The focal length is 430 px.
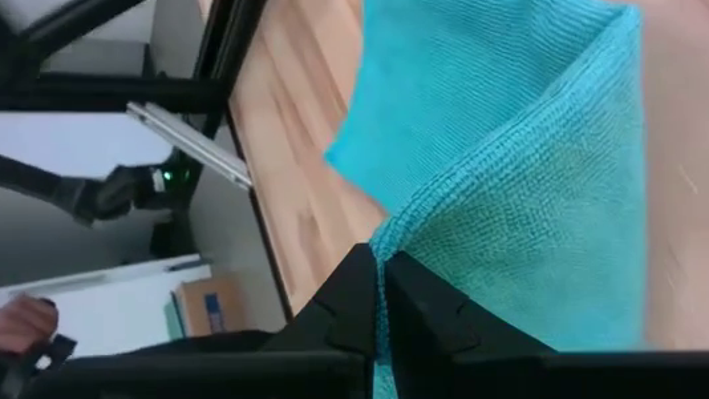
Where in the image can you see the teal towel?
(417, 238)

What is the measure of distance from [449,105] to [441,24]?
0.040m

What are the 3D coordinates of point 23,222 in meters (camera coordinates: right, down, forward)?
(-2.309, 0.163, 2.946)

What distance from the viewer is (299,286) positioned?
1.301 feet

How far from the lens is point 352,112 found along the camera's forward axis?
286 mm

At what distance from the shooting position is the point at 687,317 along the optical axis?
150mm

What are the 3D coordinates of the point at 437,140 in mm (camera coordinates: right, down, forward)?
(45, -32, 233)

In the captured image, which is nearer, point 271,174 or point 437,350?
point 437,350

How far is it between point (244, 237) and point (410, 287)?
2.641 metres

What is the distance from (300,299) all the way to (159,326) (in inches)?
116.41

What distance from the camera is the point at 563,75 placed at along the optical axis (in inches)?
4.81

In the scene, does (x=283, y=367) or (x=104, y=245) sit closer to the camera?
(x=283, y=367)

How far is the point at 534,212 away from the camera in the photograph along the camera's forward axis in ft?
0.388

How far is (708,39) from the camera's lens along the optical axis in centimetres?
13.6

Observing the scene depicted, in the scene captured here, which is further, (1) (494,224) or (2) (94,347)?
(2) (94,347)

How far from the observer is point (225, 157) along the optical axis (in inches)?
18.21

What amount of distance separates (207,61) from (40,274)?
353.8 cm

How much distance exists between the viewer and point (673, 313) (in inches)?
6.02
